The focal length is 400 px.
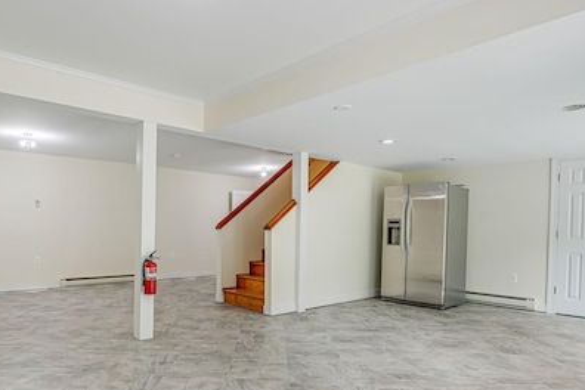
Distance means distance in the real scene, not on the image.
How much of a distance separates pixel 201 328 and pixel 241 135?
7.52ft

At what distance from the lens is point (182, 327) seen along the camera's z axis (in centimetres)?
438

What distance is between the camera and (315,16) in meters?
2.80

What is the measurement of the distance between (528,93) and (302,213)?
287cm

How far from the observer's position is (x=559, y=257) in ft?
21.0

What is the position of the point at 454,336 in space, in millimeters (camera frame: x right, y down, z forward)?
(1760, 1603, 4703)

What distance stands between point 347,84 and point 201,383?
2.50m

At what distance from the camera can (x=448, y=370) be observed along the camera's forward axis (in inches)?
138

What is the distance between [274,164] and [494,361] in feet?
17.7

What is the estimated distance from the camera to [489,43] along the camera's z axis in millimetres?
2651

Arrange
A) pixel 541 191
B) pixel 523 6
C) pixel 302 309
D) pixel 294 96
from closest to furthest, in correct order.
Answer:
pixel 523 6 < pixel 294 96 < pixel 302 309 < pixel 541 191

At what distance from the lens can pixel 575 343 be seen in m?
4.66

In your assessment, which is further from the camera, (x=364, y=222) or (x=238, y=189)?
(x=238, y=189)

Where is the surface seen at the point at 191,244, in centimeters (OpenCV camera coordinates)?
(-231, 112, 869)

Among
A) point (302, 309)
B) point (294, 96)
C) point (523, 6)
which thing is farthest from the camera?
point (302, 309)

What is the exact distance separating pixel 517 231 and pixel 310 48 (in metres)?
5.05

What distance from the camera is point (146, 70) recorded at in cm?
346

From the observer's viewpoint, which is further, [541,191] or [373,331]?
[541,191]

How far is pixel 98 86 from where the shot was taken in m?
3.55

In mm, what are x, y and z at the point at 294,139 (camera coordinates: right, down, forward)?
(-20, -639, 4971)

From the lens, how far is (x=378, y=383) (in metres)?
3.08

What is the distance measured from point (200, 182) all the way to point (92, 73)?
18.5 feet
